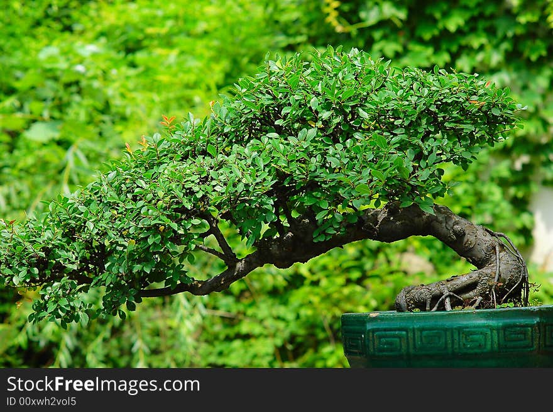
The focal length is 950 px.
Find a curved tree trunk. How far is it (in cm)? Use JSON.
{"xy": [392, 228], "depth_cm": 139.5}
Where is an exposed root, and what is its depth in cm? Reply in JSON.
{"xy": [474, 284], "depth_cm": 138.4}
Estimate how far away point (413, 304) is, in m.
1.393
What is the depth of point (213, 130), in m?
1.380
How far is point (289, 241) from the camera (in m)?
1.390
